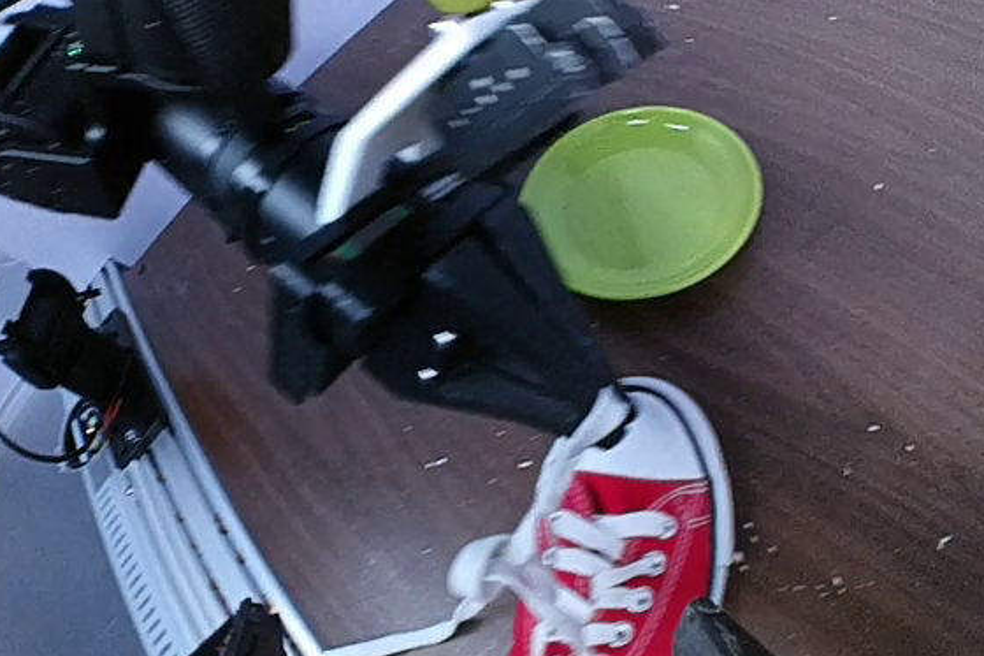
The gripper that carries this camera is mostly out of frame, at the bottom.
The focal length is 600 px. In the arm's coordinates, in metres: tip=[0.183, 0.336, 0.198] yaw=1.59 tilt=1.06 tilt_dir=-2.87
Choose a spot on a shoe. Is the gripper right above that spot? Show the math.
Shoe: at (622, 540)
Going straight down, the gripper lands at: (627, 646)
Gap right in the image ≈ 0.001 m
Gap up in the image ≈ 0.044 m
Image right, in the arm's axes = (cos(yaw), sin(yaw)) = (cos(1.59), sin(1.59)) = (-0.019, 1.000)
Image up, in the arm's axes = (-sin(yaw), cos(yaw)) = (-1.000, -0.019)
Move = gap right × image right + gap up × image up = 0.001 × (-0.019, 1.000) + 0.044 × (-1.000, -0.019) = (-0.044, 0.000) m
Goal = tip + move = (0.183, 0.336) + (-0.044, 0.000) = (0.139, 0.336) m
Length of the move = √((-0.044)² + 0.000²) = 0.044 m
Lined up (within 0.02 m)? 0.044 ≥ 0.02, so no
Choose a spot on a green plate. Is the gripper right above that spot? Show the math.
Green plate: at (642, 203)
Going straight down, the gripper lands at: (627, 646)
Gap right in the image ≈ 0.036 m
Gap up in the image ≈ 0.247 m
Image right, in the arm's axes = (cos(yaw), sin(yaw)) = (cos(1.59), sin(1.59)) = (-0.019, 1.000)
Image up, in the arm's axes = (-sin(yaw), cos(yaw)) = (-1.000, -0.019)
Move = gap right × image right + gap up × image up = 0.036 × (-0.019, 1.000) + 0.247 × (-1.000, -0.019) = (-0.248, 0.031) m
Goal = tip + move = (0.183, 0.336) + (-0.248, 0.031) = (-0.065, 0.367) m
Length of the move = √((-0.248)² + 0.031²) = 0.250 m
Lined up (within 0.02 m)? 0.250 ≥ 0.02, so no
